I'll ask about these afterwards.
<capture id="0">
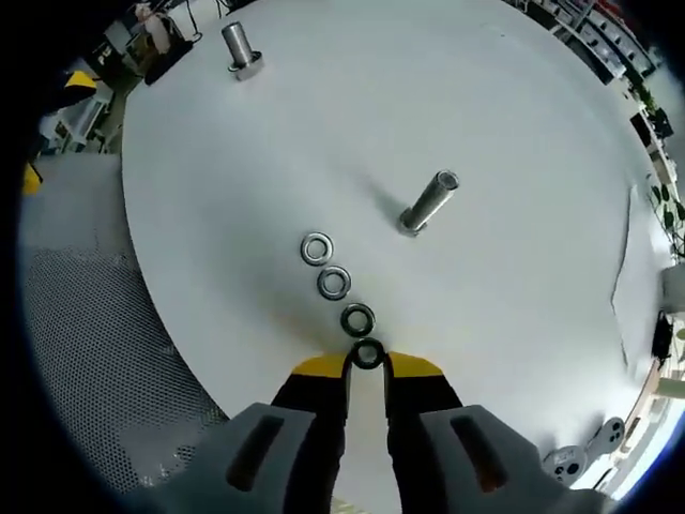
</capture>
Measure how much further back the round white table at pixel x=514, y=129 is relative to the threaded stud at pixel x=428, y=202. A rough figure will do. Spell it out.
Five centimetres
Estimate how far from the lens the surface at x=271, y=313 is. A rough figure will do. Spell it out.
Thirteen centimetres
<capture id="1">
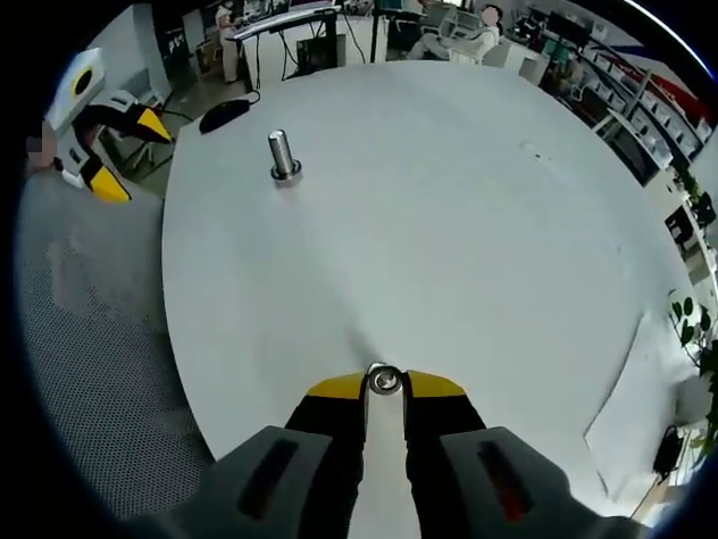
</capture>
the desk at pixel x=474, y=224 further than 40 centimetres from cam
No
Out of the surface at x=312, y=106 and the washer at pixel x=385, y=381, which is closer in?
The washer at pixel x=385, y=381
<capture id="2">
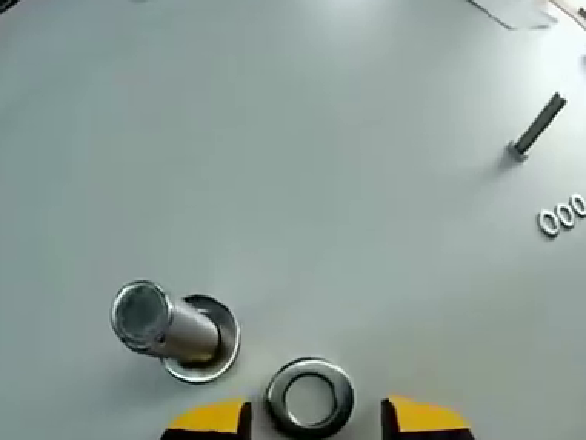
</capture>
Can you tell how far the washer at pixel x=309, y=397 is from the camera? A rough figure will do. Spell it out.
Twelve centimetres
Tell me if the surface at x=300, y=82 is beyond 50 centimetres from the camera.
No
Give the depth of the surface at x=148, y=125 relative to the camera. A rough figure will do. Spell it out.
Nineteen centimetres
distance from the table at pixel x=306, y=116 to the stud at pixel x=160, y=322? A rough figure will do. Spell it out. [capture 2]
Sixteen centimetres
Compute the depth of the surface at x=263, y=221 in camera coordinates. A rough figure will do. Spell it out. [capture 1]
Twenty-four centimetres
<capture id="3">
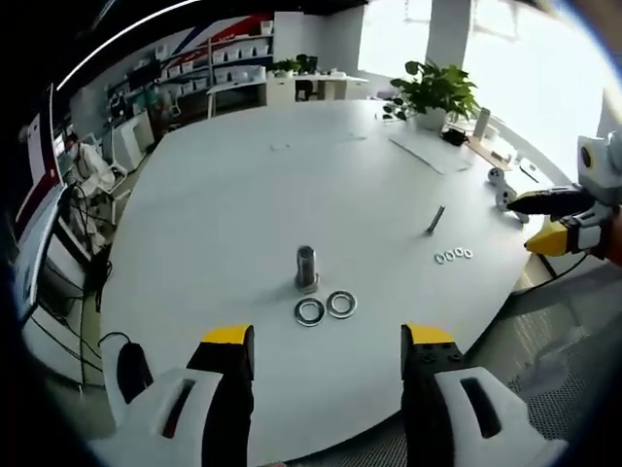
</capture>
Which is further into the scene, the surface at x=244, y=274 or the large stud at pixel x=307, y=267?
The surface at x=244, y=274
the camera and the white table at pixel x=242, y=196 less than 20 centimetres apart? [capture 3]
No
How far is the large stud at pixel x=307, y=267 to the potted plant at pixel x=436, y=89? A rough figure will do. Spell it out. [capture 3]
Ninety centimetres
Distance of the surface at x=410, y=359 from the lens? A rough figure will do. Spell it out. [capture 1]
Eighteen centimetres
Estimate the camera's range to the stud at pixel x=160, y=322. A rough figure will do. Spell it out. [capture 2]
Seven centimetres
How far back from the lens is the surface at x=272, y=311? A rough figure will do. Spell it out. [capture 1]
Twenty centimetres
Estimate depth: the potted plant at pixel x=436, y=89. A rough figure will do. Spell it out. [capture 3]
Sixty centimetres
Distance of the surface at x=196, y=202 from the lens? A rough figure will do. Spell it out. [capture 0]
Fourteen centimetres
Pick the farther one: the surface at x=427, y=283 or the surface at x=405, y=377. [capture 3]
The surface at x=427, y=283
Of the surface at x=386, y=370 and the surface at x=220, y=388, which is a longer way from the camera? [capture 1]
The surface at x=220, y=388
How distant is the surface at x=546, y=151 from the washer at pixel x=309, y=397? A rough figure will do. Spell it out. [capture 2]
Twenty-four centimetres
